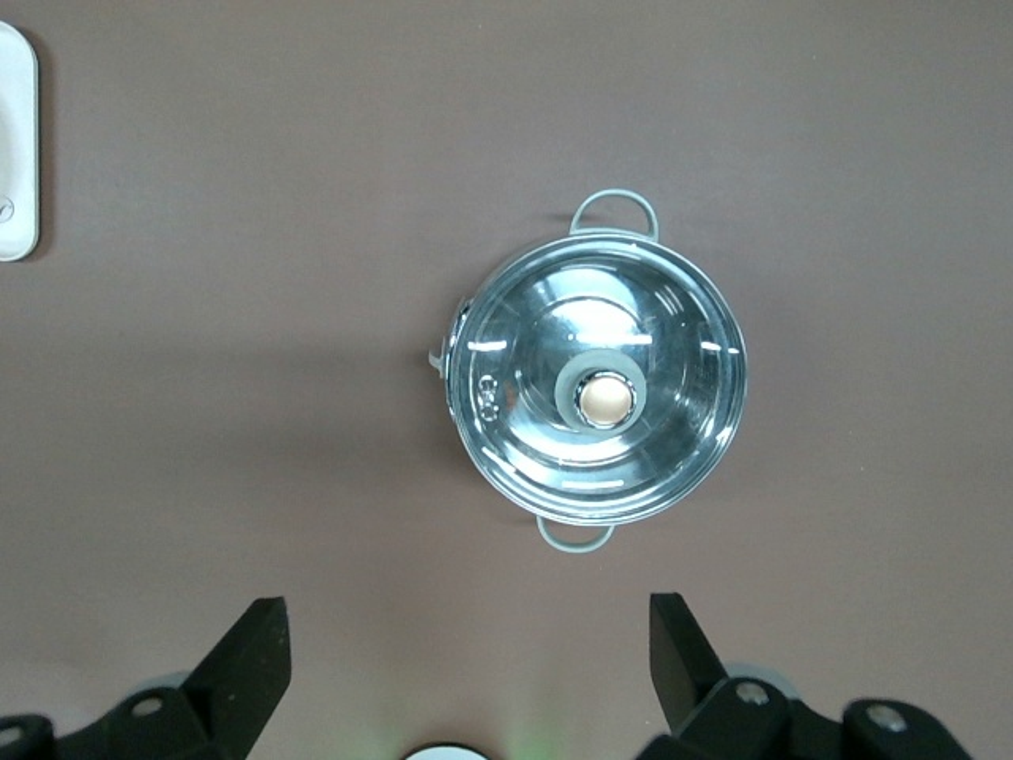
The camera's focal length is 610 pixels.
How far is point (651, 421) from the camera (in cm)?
57.5
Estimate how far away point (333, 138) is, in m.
0.592
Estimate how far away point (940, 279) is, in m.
0.606
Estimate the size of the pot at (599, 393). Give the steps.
Real size ≈ 24.4 cm
Opposite edges: (479, 471), (712, 286)
Size in pixels = √((712 - 479)² + (471 - 286)²) = 298 px
